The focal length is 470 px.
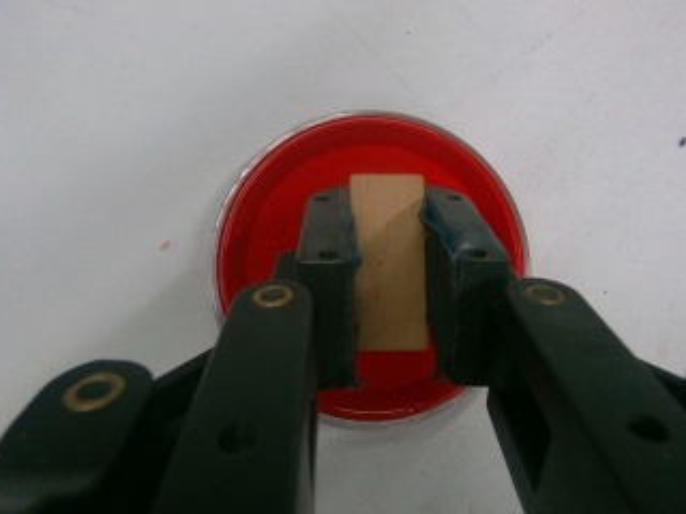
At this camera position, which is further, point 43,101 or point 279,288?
point 43,101

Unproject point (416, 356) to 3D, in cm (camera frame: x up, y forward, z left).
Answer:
(-2.3, 10.9, -1.7)

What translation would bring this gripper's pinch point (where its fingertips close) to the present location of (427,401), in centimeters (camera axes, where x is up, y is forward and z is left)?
(-3.9, 0.3, -1.2)

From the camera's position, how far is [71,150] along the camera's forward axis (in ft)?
0.440

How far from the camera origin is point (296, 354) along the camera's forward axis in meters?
0.065

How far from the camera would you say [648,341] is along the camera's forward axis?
12.6 centimetres

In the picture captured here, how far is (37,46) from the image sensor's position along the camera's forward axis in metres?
0.138

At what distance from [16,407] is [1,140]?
0.074m

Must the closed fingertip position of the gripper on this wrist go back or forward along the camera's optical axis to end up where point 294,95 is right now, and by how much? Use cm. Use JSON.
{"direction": "forward", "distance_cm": 2.8}

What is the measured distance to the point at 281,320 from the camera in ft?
0.237

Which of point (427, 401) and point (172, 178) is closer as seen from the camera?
point (427, 401)

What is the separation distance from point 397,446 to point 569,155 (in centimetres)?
9.5

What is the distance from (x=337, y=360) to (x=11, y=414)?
0.321 ft

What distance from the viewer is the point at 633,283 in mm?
128

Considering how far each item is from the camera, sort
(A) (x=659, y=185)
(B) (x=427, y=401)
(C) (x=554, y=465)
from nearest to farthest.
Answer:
(C) (x=554, y=465) → (B) (x=427, y=401) → (A) (x=659, y=185)

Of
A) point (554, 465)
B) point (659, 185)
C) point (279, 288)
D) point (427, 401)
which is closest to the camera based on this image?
point (554, 465)

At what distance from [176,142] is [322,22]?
0.056 metres

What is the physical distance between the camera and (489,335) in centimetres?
8.4

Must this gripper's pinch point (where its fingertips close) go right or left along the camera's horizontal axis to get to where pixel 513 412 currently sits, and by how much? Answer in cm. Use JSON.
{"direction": "right", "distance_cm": 2.0}

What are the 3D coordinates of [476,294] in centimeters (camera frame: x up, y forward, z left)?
(-0.7, 8.2, -2.4)

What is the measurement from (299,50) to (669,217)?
0.388 feet

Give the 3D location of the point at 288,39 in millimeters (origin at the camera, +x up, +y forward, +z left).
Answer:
(64, 138, 16)

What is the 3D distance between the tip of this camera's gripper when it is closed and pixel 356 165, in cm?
2.4

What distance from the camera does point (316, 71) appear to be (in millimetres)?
136

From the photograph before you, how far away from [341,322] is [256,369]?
2.5 centimetres

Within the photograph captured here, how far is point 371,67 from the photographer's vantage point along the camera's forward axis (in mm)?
136

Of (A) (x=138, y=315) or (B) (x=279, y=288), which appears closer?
(B) (x=279, y=288)
